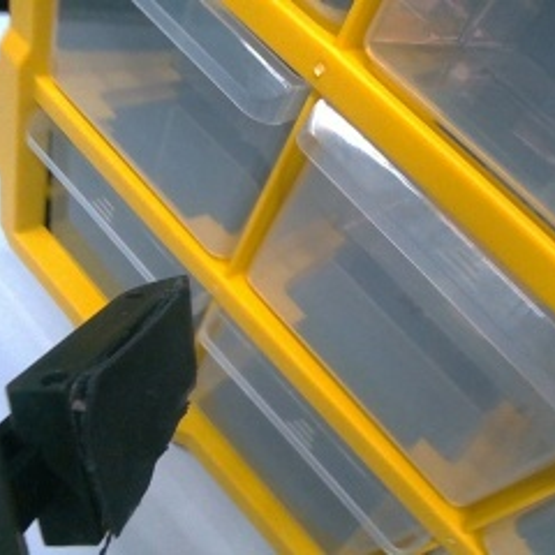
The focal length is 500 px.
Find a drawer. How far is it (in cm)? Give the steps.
Location: (472, 378)
Edge pixels: (295, 187), (550, 461)
Span in pixels = √((550 − 295)² + (461 − 187)²) = 374 px
Physical span ≈ 11.0 cm
Distance from the camera = focal length × physical span ÷ span in pixels = 500 × 11.0 ÷ 374 = 14.7 cm
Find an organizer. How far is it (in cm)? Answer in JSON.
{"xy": [343, 505], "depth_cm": 20.2}
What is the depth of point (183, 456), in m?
0.258
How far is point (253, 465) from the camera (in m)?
0.238
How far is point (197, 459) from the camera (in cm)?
25.1
